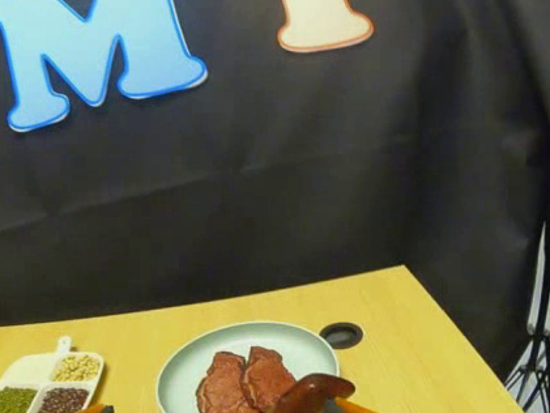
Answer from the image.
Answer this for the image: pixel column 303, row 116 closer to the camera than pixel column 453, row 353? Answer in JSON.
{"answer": false}
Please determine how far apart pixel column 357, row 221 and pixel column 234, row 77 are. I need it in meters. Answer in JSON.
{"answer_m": 0.341}
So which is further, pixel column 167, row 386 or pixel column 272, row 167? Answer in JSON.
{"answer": "pixel column 272, row 167"}
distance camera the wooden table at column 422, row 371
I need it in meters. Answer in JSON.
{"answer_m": 0.397}
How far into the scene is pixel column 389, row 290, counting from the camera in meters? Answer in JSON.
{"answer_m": 0.556}
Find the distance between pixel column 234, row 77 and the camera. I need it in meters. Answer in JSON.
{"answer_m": 0.644}
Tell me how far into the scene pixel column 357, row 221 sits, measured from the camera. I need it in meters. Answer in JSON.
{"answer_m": 0.718}
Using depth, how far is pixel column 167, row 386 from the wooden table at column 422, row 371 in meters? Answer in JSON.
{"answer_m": 0.281}
